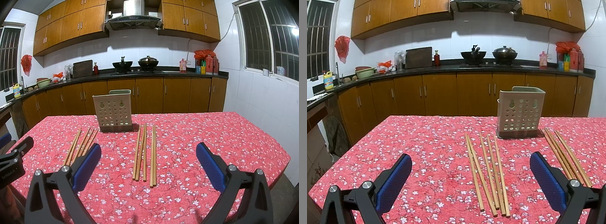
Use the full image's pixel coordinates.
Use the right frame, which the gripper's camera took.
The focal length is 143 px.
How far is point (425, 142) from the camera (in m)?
0.391
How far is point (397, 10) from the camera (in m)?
1.309
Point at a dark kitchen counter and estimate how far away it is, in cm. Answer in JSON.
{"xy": [448, 68], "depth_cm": 148.5}
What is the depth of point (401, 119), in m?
0.539
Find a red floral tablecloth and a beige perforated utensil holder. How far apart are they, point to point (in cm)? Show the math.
Red floral tablecloth: at (425, 147), depth ≈ 36.7 cm
Beige perforated utensil holder: at (520, 113), depth ≈ 38.2 cm
Difference in the image plane ≈ 27.9 cm
Depth difference = 38.2 − 36.7 = 1.5 cm
Straight-line distance = √(difference in the image plane² + depth difference²) = √(27.9² + 1.5²) = 27.9 cm
